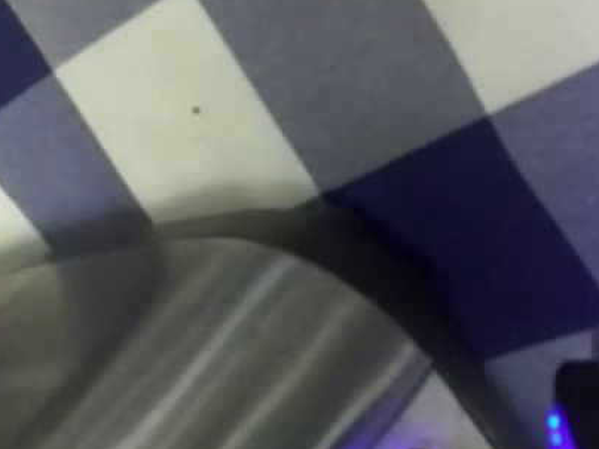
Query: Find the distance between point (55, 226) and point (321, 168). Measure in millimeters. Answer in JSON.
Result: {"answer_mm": 79}
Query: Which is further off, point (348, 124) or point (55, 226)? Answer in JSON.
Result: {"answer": "point (55, 226)"}
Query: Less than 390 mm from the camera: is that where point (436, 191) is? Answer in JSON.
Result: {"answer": true}
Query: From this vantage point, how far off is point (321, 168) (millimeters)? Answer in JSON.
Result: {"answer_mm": 203}
